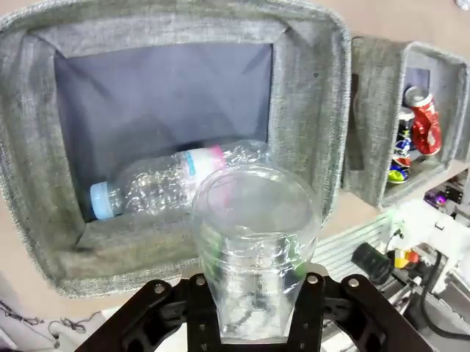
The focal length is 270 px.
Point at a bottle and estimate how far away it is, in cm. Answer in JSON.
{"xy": [160, 185], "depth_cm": 20.9}
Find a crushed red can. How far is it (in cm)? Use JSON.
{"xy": [420, 100], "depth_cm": 33.0}
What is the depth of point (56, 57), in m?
0.17
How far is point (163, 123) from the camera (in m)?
0.23
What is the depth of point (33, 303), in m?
0.24
